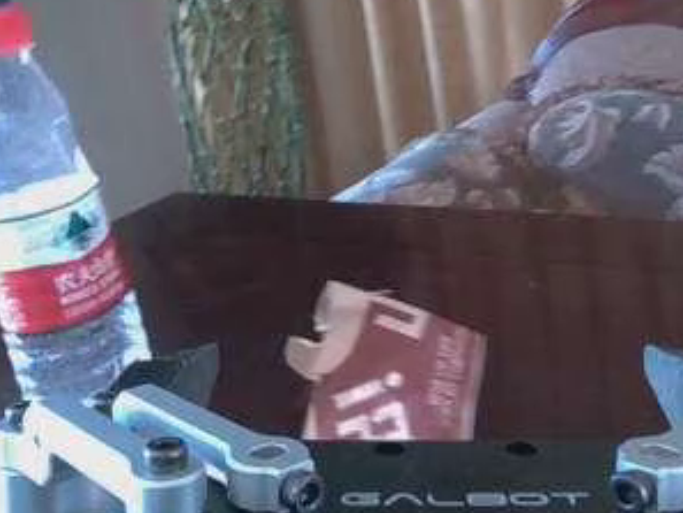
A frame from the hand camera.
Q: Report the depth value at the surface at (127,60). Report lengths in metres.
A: approximately 2.920 metres
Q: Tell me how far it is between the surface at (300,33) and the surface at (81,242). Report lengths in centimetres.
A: approximately 251.2 centimetres
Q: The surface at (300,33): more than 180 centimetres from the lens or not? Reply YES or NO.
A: YES
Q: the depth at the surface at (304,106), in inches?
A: approximately 115.8 inches
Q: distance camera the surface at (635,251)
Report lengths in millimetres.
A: approximately 540 millimetres
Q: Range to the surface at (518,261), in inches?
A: approximately 22.2 inches
